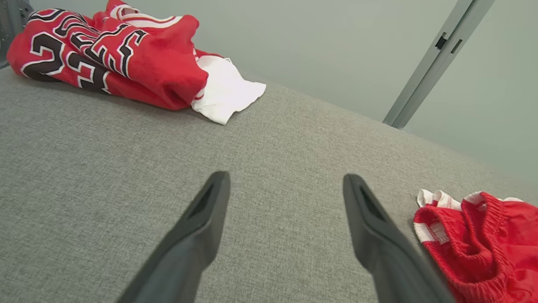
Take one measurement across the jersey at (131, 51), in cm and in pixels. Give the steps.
True size ≈ 16.5 cm
Opposite edges: (25, 28), (198, 66)
Size in the image = √((198 - 25)² + (66 - 28)²) = 177 px
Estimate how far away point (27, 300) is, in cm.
14.3
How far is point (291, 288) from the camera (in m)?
0.192
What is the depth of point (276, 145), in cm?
29.9
